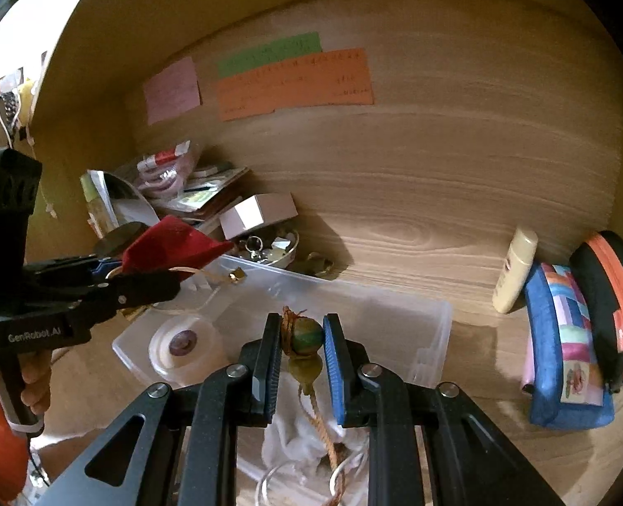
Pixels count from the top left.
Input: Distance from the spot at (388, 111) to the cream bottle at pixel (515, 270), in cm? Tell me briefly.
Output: Approximately 20.9 centimeters.
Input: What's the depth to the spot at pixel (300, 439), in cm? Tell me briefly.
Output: Looks like 12.7 centimeters.
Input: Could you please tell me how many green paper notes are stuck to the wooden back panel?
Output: There is one green note on the panel.
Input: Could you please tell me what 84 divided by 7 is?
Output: It is 12.
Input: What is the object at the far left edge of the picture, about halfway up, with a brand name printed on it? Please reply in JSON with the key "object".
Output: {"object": "a black Godox device or bracket"}
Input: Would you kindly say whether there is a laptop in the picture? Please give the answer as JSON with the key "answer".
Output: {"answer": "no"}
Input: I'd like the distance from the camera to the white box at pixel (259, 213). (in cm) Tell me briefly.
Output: It's about 27.7 centimeters away.
